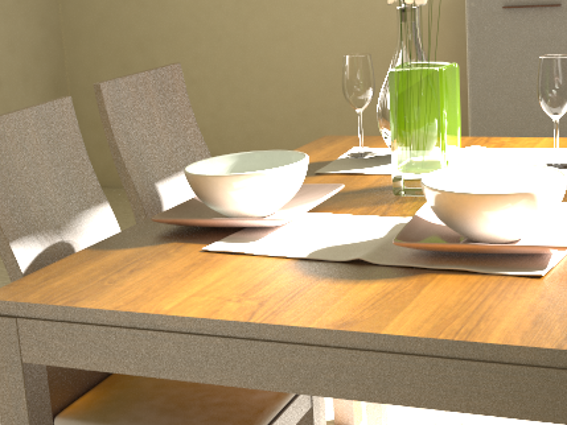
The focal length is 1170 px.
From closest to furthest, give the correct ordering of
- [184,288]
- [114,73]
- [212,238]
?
[184,288], [212,238], [114,73]

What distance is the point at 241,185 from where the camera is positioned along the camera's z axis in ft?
6.80

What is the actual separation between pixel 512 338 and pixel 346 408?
170cm

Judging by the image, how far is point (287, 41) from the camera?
5852mm

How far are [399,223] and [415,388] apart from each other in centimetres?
57

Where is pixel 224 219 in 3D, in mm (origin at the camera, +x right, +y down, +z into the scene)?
(-105, 13, 2063)

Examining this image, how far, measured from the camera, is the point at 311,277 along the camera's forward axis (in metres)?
1.80

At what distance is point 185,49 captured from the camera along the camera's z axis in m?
6.10

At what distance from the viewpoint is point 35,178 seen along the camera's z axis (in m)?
2.22

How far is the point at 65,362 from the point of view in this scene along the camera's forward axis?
178 centimetres

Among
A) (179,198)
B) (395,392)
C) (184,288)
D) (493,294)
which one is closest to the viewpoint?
(395,392)

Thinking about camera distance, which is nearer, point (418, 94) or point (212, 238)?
point (212, 238)

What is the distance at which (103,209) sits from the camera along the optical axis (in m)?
2.38

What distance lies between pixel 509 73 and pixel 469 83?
18 centimetres

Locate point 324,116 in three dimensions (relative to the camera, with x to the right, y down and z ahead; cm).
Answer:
(20, -48, 586)

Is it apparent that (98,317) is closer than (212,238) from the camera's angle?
Yes

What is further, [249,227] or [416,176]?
[416,176]

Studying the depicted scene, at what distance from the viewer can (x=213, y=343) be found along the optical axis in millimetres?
1656

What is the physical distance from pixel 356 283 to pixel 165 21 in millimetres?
4543

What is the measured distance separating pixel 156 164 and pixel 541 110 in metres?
2.77

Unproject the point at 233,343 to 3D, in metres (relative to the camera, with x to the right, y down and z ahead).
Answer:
(-0.07, 0.18, 1.64)

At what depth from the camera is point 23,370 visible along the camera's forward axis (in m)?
1.82

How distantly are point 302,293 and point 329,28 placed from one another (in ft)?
13.6
